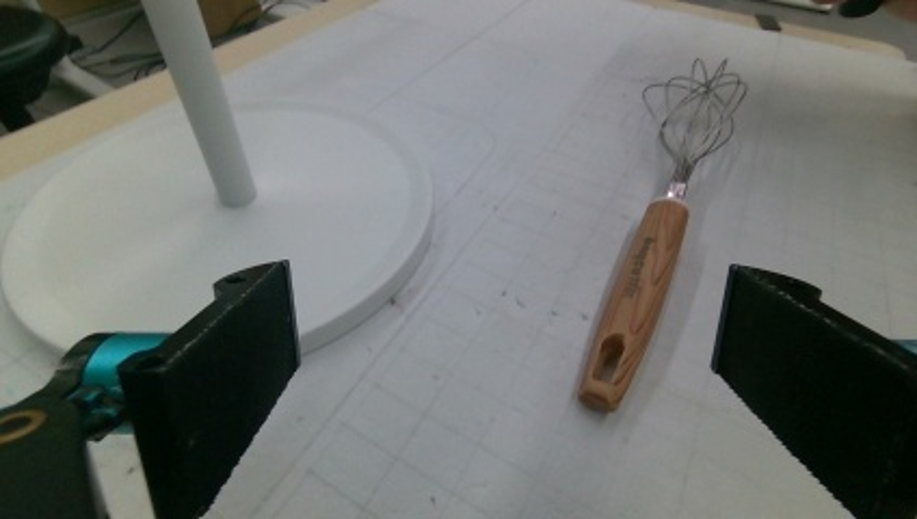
When the whisk and the handle near (x=632, y=310) are compared by camera distance, the farther is the whisk.
The width across the handle near (x=632, y=310) works out to 2.1 cm.
